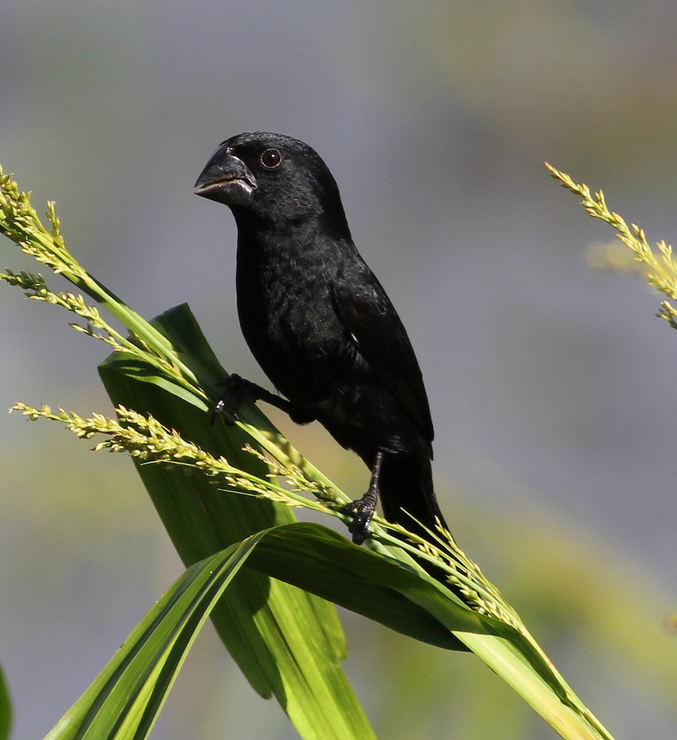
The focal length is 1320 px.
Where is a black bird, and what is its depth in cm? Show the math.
Position in the image: (322, 321)
Edges: (240, 134), (423, 534)
Apparent size = sqrt((423 - 240)**2 + (534 - 134)**2) = 440 px
Real size ~ 10.6 cm
Distance from the camera = focal length * real size / apparent size = 1320 * 10.6 / 440 = 31.8 cm
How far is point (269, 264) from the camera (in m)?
0.312
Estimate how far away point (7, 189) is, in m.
0.222
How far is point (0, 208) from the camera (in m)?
0.226
